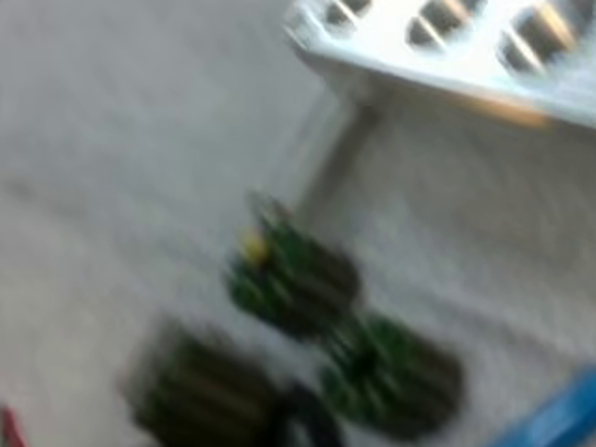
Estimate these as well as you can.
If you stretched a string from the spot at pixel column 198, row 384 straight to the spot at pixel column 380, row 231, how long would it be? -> 0.102 m
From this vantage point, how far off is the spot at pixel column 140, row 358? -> 0.535 m
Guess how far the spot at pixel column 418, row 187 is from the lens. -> 0.476 m
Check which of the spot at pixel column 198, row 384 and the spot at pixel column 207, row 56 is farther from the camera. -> the spot at pixel column 207, row 56
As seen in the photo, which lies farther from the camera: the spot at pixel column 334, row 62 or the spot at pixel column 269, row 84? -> the spot at pixel column 269, row 84
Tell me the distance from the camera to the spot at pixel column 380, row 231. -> 0.477 m
